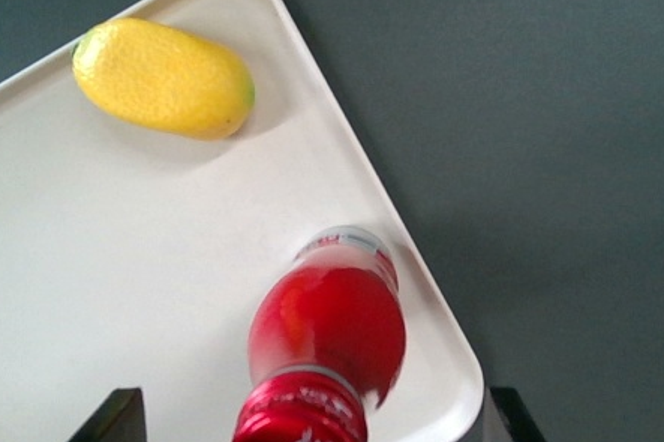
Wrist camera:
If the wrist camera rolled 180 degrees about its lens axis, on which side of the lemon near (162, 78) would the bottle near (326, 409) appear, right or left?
left

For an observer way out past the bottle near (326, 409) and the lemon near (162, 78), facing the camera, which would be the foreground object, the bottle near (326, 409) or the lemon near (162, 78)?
the lemon

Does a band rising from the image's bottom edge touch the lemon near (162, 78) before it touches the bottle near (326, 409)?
no

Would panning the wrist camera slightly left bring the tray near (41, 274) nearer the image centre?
yes

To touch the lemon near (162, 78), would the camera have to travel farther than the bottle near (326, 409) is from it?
yes

